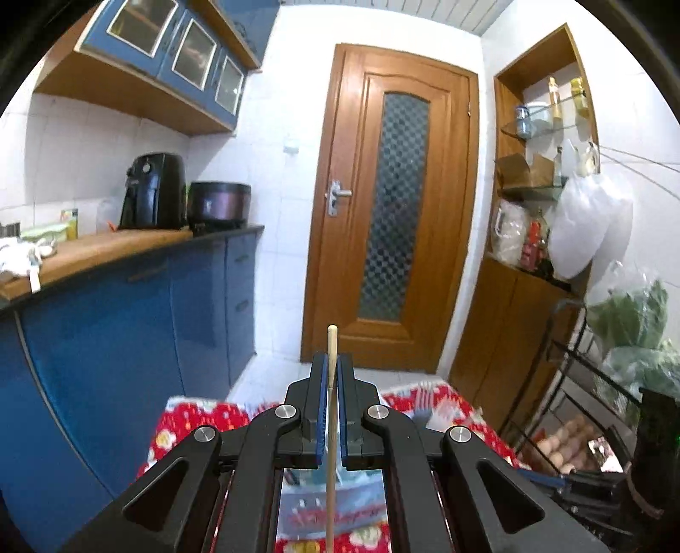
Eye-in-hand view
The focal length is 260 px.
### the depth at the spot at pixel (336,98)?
Looks like 1123 millimetres.

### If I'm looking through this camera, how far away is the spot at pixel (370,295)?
Maybe 1442 millimetres.

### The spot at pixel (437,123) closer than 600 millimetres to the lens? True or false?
False

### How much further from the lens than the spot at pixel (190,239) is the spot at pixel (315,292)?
Close to 746 millimetres.

